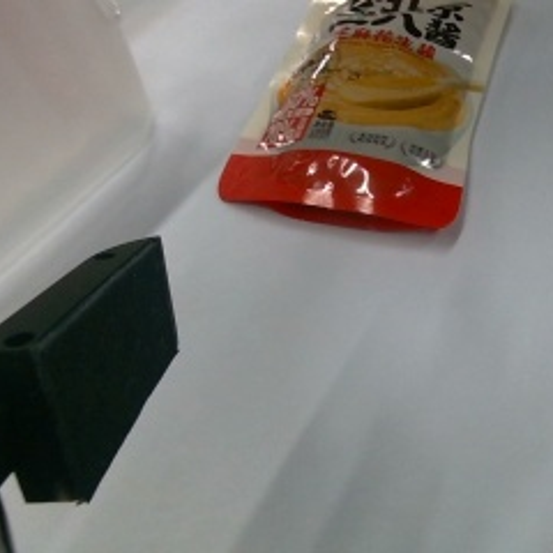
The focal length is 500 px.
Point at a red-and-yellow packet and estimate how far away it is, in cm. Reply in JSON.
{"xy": [351, 153], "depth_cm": 17.8}
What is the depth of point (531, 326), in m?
0.16
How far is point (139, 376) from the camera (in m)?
0.08
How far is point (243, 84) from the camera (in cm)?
23.5
